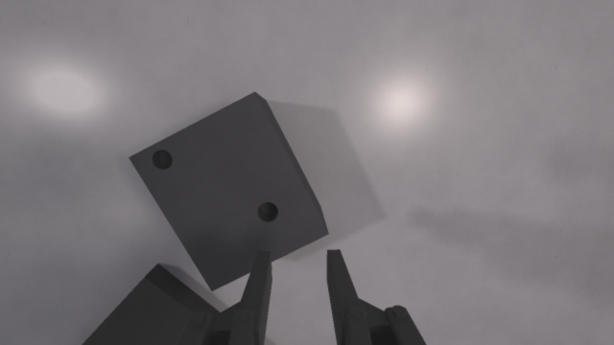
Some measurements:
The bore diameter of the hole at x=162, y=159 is 1.4 centimeters.
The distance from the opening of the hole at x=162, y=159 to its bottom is 1.1 centimeters.
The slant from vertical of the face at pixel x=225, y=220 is 90°.
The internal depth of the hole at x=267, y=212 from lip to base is 1.8 centimeters.
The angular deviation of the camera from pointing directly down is 10°.
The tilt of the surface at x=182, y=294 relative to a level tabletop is 90°.
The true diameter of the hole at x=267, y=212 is 1.5 centimeters.
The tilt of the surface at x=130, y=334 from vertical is 90°.
